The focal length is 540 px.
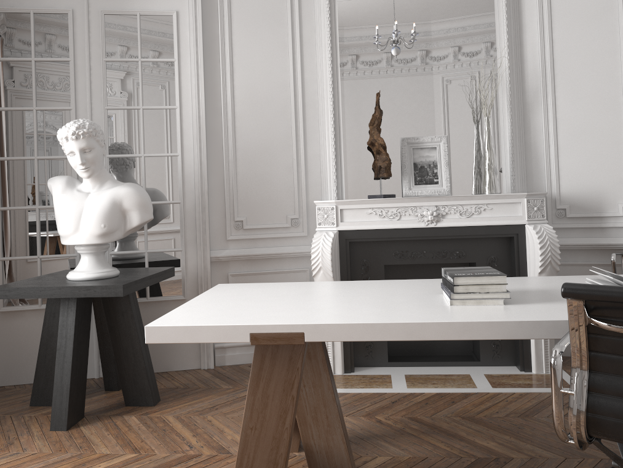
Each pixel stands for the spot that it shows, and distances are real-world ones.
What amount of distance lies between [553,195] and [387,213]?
48.3 inches

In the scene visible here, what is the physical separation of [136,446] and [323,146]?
2.30 m

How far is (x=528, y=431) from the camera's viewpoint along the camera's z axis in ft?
8.82

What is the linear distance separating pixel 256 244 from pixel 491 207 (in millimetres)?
1651

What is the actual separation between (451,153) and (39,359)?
298 cm

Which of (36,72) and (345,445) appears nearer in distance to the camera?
(345,445)

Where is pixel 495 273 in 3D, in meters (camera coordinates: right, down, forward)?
(0.67, 0.14, 2.00)

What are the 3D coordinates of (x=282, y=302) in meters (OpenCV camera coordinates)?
(-0.11, 0.27, 2.17)

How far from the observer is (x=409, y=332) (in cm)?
176

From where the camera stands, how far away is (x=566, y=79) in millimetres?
3716

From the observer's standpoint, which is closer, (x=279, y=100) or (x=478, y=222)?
(x=478, y=222)

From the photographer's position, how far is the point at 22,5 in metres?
3.56

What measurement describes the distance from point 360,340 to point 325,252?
1756 millimetres

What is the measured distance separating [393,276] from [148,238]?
1758 mm

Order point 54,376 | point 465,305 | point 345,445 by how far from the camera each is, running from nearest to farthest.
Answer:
point 465,305, point 345,445, point 54,376

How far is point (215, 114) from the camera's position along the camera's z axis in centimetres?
387

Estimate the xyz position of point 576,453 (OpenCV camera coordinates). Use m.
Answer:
(1.16, 0.95, 2.46)

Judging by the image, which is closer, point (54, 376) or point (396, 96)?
point (54, 376)

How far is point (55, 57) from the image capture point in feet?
11.9

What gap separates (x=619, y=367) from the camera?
1.36 m

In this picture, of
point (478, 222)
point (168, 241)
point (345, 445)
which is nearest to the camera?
point (345, 445)

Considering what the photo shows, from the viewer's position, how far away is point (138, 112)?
3.73m

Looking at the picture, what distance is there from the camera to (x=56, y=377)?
2964 mm
